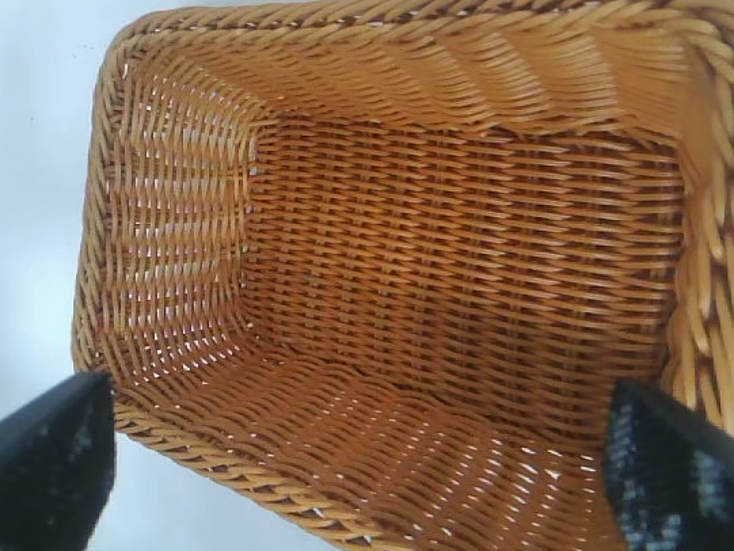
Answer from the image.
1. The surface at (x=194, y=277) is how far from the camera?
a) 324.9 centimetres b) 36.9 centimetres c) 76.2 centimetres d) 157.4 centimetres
b)
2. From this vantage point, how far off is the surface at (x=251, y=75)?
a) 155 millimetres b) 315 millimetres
b)
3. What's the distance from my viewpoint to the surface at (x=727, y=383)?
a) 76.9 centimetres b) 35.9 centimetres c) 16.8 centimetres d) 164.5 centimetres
c)
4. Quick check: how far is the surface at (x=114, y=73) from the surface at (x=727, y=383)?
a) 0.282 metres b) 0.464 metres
a)
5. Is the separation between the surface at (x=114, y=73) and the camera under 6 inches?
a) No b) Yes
a)
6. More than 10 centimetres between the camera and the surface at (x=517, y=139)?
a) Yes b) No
a)
